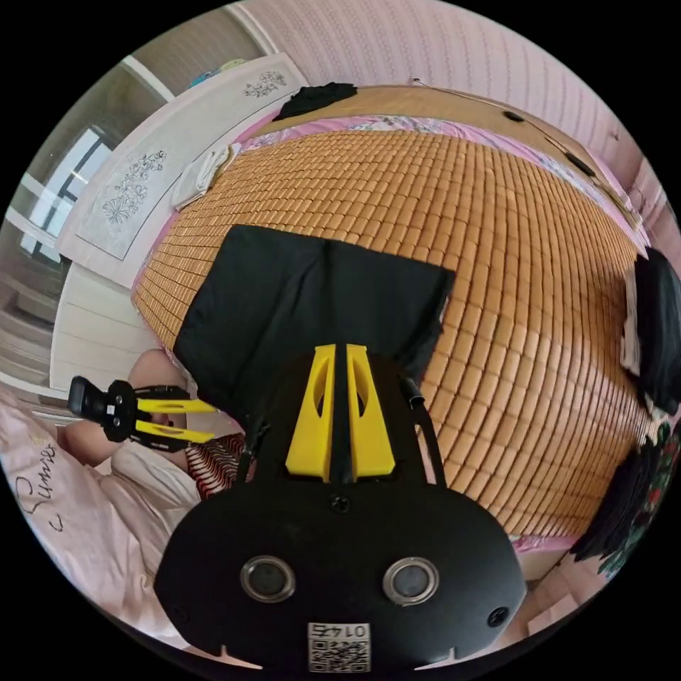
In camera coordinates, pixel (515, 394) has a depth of 194 mm.
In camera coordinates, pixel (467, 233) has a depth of 267 mm.
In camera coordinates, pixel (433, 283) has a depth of 243 mm.
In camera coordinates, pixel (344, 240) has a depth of 324 mm.
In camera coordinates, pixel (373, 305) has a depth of 259 mm.
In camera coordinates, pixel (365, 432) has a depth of 68 mm.
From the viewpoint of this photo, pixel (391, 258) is 265 mm away.
